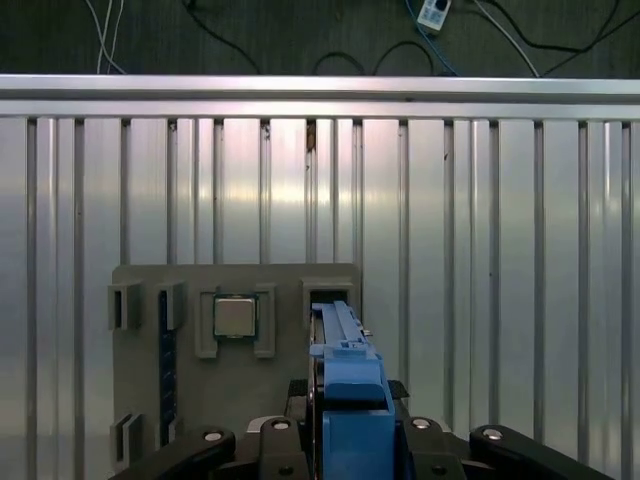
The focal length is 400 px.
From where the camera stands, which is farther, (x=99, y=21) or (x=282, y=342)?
(x=99, y=21)

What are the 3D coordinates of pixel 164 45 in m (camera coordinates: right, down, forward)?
(-0.461, -0.600, 1.184)

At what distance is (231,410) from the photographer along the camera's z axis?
0.333m

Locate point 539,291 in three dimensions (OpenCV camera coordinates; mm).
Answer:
(198, 42, 351)

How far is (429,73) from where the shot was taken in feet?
3.939

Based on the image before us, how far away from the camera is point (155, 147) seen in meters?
0.341

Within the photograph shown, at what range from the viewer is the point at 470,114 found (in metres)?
0.346

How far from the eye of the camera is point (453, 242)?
1.141 ft

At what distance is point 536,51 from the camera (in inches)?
47.79

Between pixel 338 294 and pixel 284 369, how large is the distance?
8.3 centimetres

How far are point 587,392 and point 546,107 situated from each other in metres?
0.254

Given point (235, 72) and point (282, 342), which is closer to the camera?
point (282, 342)

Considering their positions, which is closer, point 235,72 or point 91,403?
point 91,403

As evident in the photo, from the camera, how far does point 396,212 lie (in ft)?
1.131

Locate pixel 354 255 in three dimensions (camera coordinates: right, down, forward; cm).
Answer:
(3.2, 0.9, 34.5)

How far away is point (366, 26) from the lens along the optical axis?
1191 mm

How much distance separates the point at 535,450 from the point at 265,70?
125.0cm

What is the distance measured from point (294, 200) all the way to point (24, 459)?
1.053 ft

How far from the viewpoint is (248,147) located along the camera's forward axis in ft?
1.124

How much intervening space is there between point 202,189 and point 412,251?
7.45 inches

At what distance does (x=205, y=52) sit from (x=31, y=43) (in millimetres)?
525
